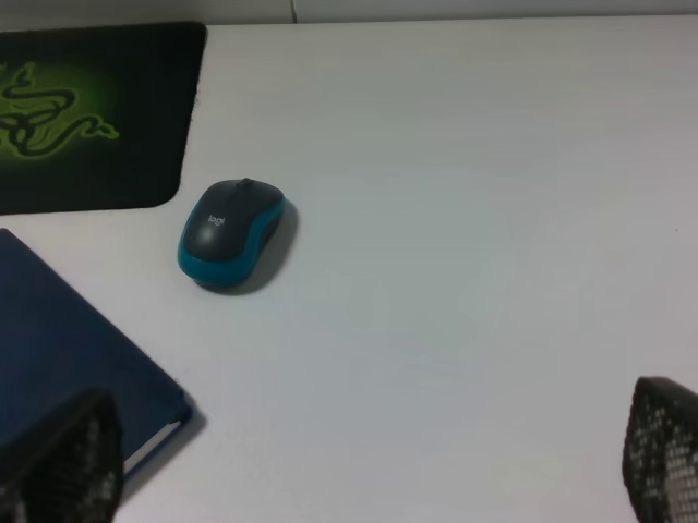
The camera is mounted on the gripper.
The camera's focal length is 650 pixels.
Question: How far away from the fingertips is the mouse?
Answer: 32.6 centimeters

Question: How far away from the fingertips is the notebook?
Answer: 35.2 centimeters

